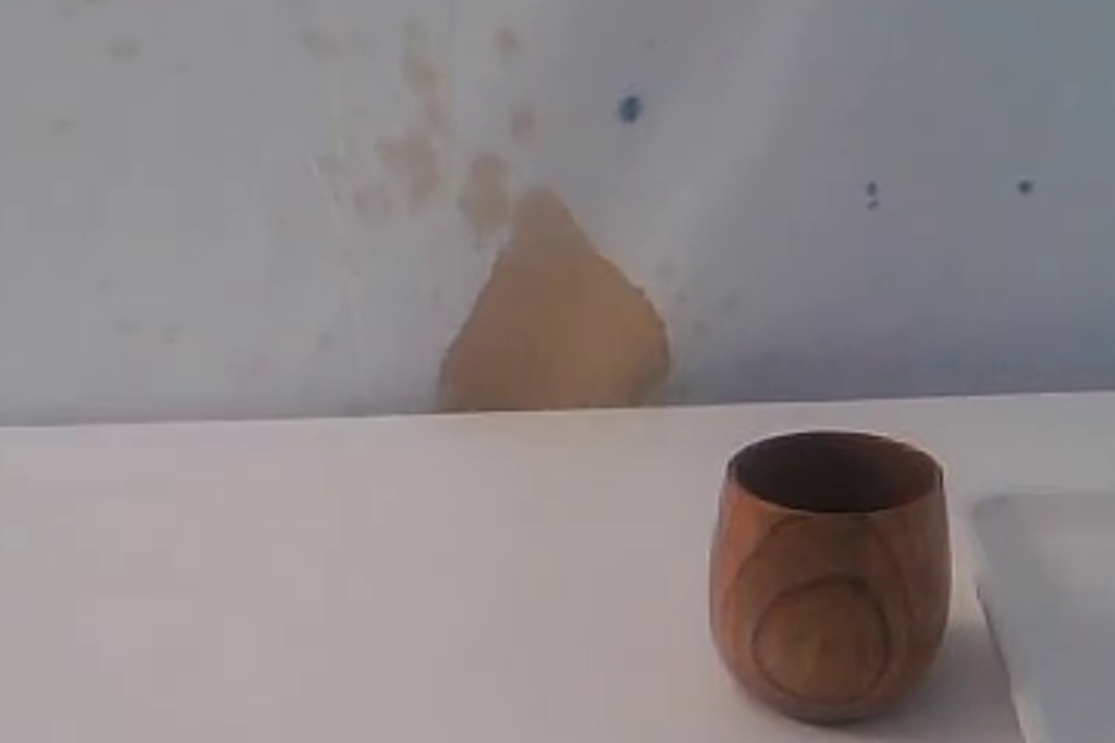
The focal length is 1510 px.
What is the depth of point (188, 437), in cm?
73.7
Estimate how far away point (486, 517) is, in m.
0.635
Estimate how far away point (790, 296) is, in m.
0.741
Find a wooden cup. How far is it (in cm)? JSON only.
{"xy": [827, 563], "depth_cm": 45.2}
